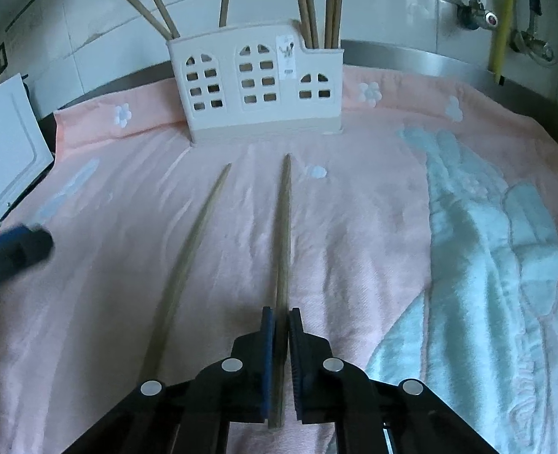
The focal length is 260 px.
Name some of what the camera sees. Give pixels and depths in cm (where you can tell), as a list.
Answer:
- pink towel (363, 217): 18.7 cm
- white house-shaped utensil holder (264, 84): 25.6 cm
- yellow hose (504, 18)

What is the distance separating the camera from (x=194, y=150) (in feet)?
0.980

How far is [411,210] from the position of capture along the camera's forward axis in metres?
0.190

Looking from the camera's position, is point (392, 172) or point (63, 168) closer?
point (392, 172)

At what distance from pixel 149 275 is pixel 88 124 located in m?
0.429

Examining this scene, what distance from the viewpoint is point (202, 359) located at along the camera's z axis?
118 millimetres

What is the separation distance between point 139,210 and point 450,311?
10.25 inches

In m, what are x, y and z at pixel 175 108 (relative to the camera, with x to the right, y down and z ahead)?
(-0.166, -0.195, 0.367)

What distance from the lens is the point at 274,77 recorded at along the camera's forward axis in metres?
0.251

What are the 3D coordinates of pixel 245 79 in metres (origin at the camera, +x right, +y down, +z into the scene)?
(-0.036, -0.163, 0.252)

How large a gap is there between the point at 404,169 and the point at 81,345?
31.5 centimetres

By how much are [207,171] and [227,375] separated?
0.222 m

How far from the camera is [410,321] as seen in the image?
0.124 metres

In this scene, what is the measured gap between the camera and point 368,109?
350mm

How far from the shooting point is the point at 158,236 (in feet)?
0.628

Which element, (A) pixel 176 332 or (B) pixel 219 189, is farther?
(B) pixel 219 189

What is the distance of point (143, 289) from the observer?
0.509 ft

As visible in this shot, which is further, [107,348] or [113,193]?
[113,193]
